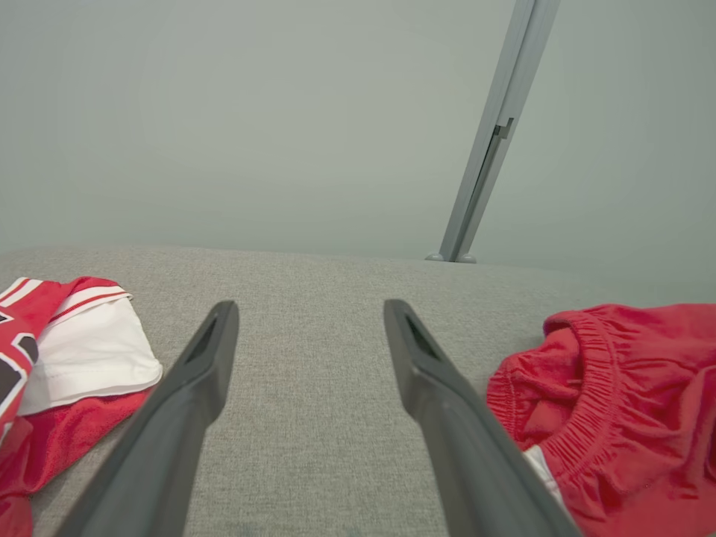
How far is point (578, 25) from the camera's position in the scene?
1.984 feet

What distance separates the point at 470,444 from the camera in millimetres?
65

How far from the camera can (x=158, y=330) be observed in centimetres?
25.9

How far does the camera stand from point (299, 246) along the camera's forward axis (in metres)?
0.717

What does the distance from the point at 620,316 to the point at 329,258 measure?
0.268 meters

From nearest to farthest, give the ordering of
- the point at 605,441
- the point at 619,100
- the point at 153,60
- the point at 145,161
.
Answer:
the point at 605,441, the point at 153,60, the point at 145,161, the point at 619,100

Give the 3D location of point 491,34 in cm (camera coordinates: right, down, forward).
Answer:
(20.3, -35.9, 58.9)

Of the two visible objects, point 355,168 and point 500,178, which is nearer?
point 355,168

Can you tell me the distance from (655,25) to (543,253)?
1.368 ft

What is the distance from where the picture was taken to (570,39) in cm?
61.5

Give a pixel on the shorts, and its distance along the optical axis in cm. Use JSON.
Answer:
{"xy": [647, 403], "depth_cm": 19.9}

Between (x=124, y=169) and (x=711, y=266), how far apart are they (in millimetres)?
1244

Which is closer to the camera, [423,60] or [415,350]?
[415,350]

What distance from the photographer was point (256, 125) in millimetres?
600

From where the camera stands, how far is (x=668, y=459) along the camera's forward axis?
0.569 feet

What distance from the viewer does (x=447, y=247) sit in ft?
2.550

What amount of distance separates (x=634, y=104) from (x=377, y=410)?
74.8cm

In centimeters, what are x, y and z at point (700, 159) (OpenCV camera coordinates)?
(65.2, -20.7, 74.1)
